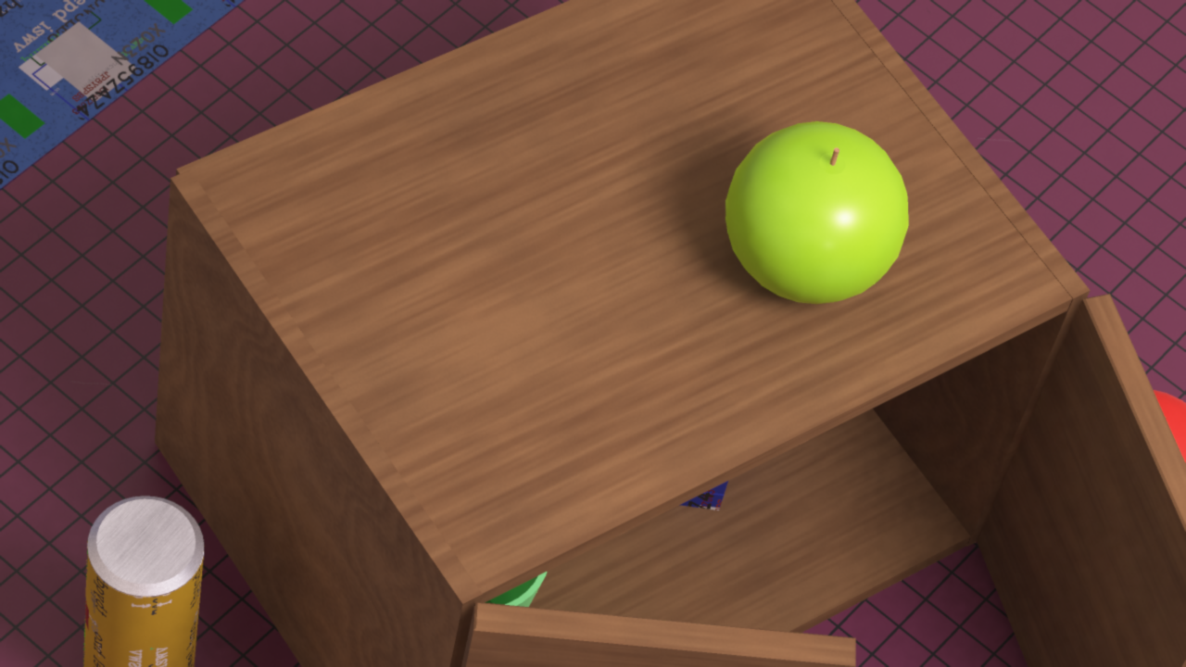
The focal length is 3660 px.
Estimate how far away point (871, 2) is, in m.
2.082
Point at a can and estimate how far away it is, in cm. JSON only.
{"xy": [143, 585], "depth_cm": 166.1}
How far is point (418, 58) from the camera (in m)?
2.017
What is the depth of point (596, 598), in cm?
183.1
